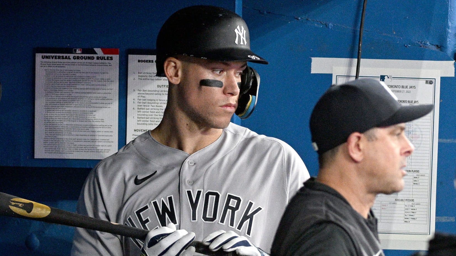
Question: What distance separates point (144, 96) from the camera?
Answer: 291.8 centimetres.

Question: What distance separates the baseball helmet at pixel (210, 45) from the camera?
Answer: 230.2 centimetres.

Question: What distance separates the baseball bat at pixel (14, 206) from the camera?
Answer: 229.6 centimetres.

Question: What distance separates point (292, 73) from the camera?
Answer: 305.0 centimetres.

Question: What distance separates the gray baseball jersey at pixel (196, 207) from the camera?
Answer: 234.8 centimetres.

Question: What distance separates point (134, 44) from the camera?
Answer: 288.8 centimetres.

